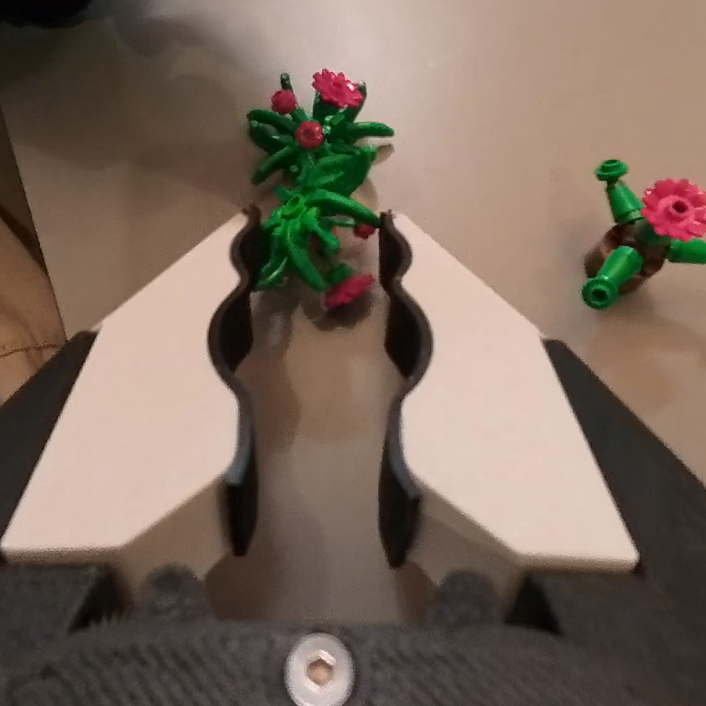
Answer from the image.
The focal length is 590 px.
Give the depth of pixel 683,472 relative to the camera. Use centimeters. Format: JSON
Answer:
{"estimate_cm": 7.7}
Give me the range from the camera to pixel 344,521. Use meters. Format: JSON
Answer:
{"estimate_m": 0.153}
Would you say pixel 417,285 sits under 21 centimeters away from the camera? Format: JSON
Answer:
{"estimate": true}
